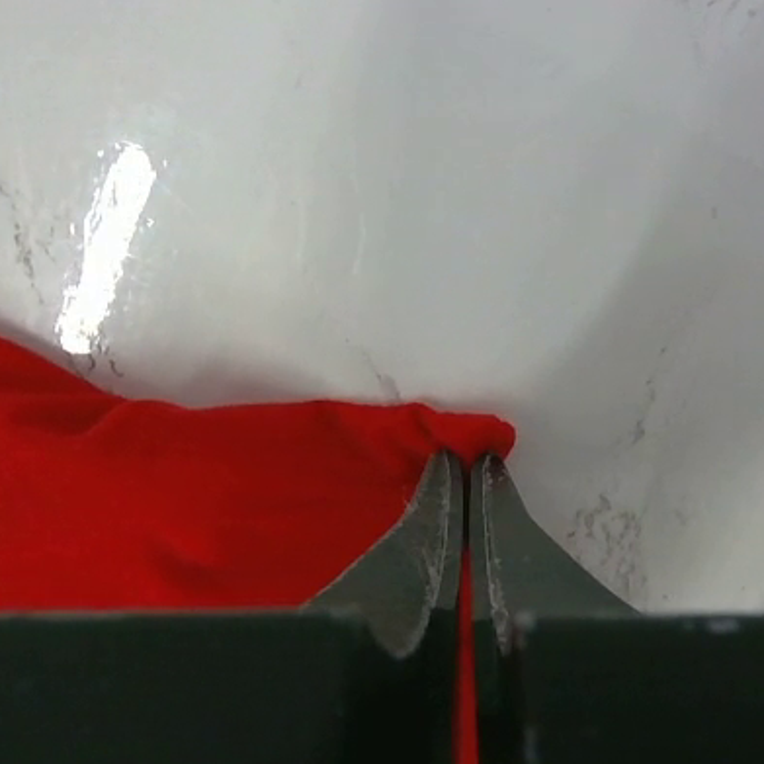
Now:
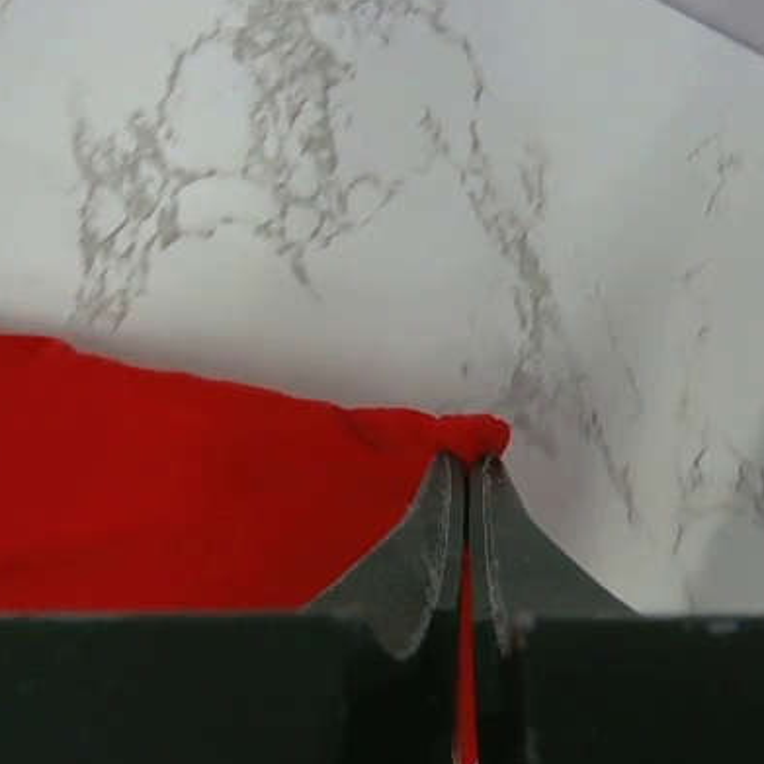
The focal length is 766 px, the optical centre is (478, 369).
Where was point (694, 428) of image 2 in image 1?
out of view
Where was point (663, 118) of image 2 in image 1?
out of view
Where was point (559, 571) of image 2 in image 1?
on the gripper
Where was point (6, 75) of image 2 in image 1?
out of view
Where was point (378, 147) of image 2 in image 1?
out of view
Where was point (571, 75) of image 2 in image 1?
out of view
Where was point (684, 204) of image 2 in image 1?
out of view
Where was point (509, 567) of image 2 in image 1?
on the gripper
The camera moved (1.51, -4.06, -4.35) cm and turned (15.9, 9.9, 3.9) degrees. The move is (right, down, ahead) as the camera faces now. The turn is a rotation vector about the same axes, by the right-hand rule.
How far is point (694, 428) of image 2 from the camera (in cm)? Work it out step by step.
Match in image 1: out of view, so can't triangulate
Depth ~ 20.5 cm
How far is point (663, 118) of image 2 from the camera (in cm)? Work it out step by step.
Match in image 1: out of view, so can't triangulate
Depth ~ 20.5 cm
